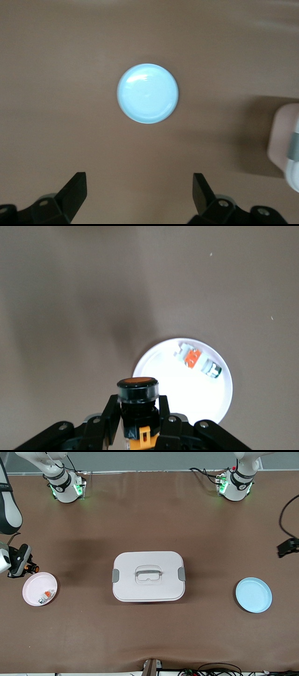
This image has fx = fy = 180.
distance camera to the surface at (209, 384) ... 34.2 cm
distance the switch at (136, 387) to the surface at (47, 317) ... 30.7 cm
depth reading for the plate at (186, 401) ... 34.4 cm
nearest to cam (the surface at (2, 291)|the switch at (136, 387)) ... The switch at (136, 387)
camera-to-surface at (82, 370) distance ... 35.5 cm
